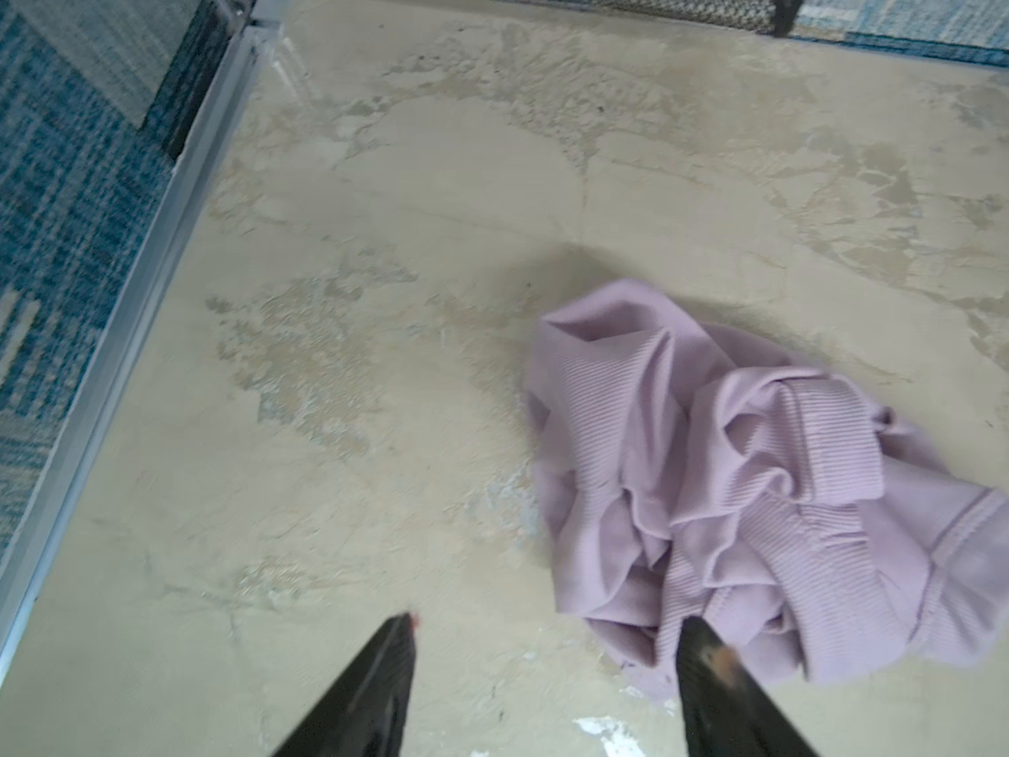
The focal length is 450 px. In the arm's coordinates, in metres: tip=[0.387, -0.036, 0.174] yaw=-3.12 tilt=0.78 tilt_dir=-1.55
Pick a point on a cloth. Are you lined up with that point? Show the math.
Cloth: at (748, 498)
Going straight down, the gripper lands at: (541, 584)
Error right in the picture ≈ 0.087 m
Error up in the picture ≈ 0.035 m
Picture right, in the arm's axes = (cos(yaw), sin(yaw)) = (cos(-3.12), sin(-3.12)) = (-1.000, -0.022)
Picture up, in the arm's axes = (-sin(yaw), cos(yaw)) = (0.022, -1.000)
Move = error right · picture right + error up · picture up = 0.087 · (-1.000, -0.022) + 0.035 · (0.022, -1.000) = (-0.086, -0.037) m
New position = tip + move = (0.387, -0.036) + (-0.086, -0.037) = (0.301, -0.073) m
Length of the move = √((-0.086)² + (-0.037)²) = 0.094 m
Lined up (within 0.02 m)? 0.094 ≥ 0.02, so no
